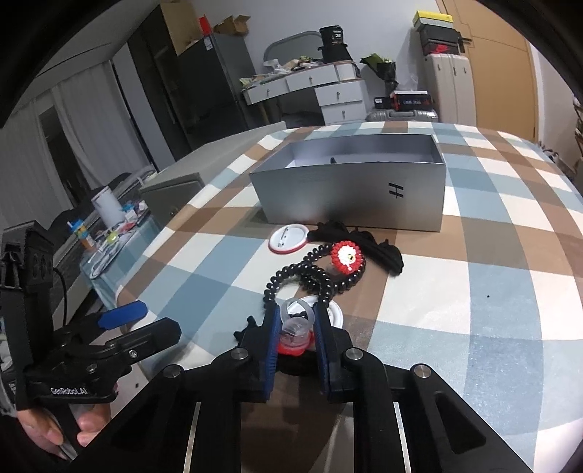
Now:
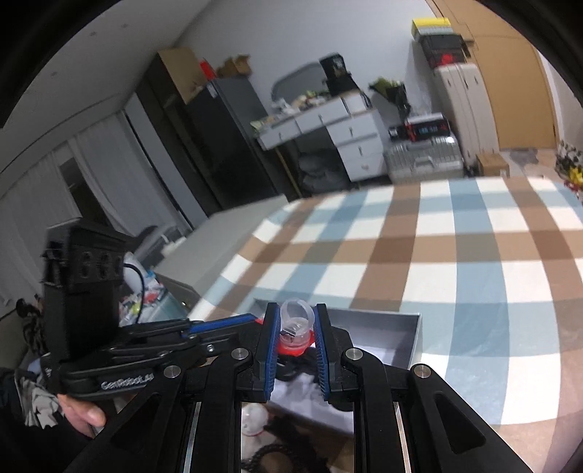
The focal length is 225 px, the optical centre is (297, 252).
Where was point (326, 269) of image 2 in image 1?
hidden
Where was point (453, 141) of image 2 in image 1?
[433, 115]
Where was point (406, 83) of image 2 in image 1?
[397, 63]
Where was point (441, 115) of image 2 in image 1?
[426, 92]
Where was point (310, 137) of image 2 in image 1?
[295, 99]
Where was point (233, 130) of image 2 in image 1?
[222, 82]
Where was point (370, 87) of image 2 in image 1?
[362, 61]
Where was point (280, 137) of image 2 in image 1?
[267, 93]
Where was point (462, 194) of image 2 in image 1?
[443, 129]
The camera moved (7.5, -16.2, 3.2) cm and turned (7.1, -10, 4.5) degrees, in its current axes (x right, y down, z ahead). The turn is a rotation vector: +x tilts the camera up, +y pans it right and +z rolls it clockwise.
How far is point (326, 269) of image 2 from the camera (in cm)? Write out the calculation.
Match in image 1: hidden, so can't triangulate
Depth: about 34.2 cm
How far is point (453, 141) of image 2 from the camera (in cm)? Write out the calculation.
Match in image 1: (433, 115)
Lens distortion: too large to triangulate
Depth: about 87.7 cm
